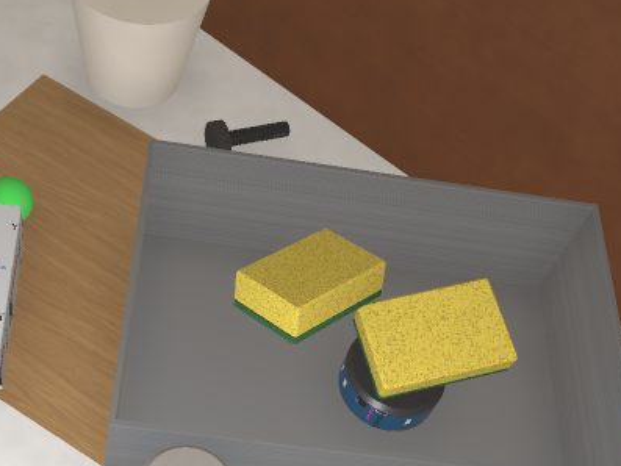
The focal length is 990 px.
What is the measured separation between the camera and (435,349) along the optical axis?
79.0 centimetres

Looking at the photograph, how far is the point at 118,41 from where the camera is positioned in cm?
90.6

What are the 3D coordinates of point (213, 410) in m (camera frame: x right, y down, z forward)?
(-0.079, 0.144, 0.795)

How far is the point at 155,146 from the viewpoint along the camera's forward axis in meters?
0.806

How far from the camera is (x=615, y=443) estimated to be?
75.3 cm

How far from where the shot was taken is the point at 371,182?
0.837m

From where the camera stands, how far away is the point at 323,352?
0.852 metres

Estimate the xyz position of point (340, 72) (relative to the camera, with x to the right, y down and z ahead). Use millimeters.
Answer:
(38, -210, 1344)

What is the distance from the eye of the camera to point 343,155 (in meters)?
1.008

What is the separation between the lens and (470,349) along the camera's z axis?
793 millimetres

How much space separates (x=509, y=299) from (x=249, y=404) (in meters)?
0.277

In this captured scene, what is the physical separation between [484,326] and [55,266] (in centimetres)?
36.7
